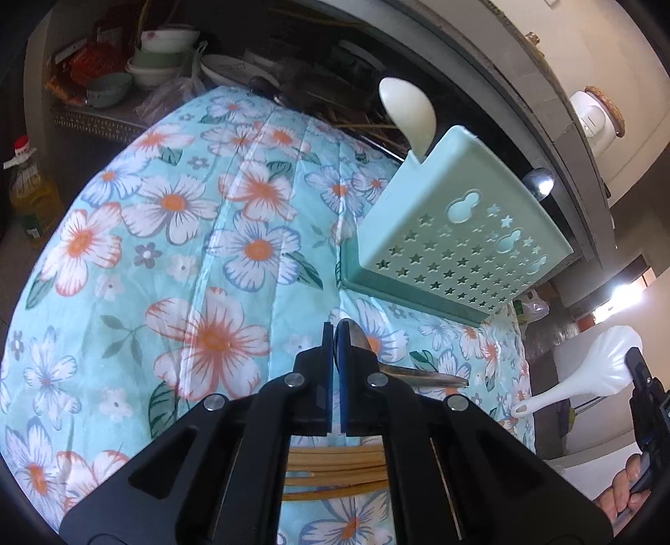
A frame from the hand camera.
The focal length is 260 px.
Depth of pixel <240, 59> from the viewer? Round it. 47 cm
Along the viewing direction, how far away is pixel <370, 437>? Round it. 14 cm
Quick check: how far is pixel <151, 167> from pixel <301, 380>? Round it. 19 cm
